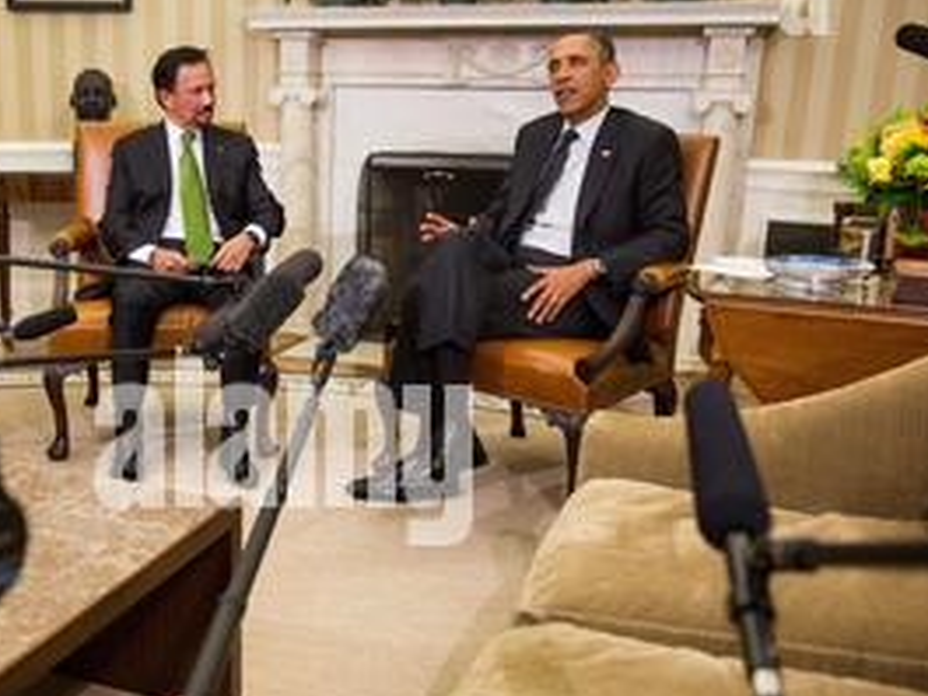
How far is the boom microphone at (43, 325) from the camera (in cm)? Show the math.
Edge pixels: (10, 334), (77, 311)
True span across the line of sight ≈ 7.7 cm
Apparent span = √((77 - 10)² + (334 - 311)²) = 71 px
Focal length ≈ 1220 px
Distance = focal length · true span / apparent span = 1220 · 7.7 / 71 = 132.3 cm
